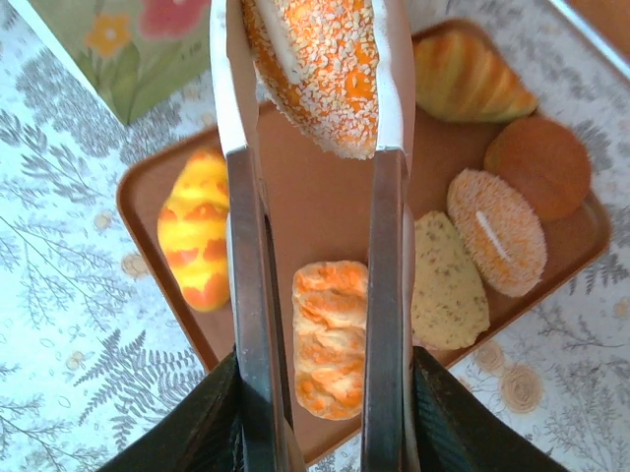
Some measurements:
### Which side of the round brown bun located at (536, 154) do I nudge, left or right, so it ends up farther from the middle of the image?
left

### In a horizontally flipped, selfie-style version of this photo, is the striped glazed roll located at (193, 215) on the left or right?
right

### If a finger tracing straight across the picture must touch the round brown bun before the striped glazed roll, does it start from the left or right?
right

